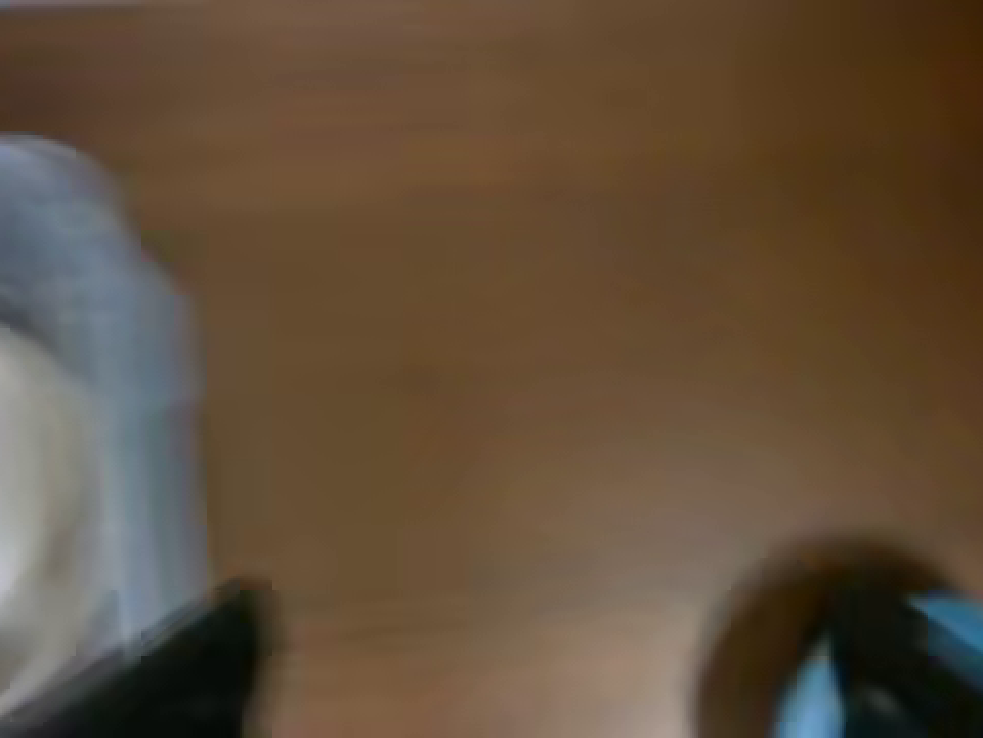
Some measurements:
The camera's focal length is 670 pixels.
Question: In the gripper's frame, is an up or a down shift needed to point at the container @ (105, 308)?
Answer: Down.

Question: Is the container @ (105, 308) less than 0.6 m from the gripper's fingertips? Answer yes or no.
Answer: Yes.

